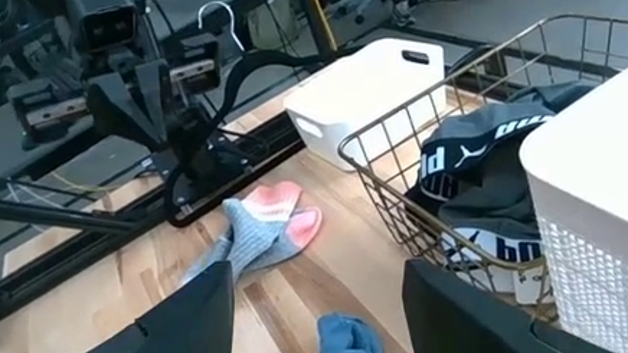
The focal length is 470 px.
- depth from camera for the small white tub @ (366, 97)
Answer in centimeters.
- Approx. 64 cm
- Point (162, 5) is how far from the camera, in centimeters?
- Approx. 129 cm
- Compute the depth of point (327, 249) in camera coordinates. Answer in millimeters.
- Approx. 517 mm
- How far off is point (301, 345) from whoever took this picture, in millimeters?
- Approx. 427 mm
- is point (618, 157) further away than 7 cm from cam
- Yes
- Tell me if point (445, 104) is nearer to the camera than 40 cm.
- No
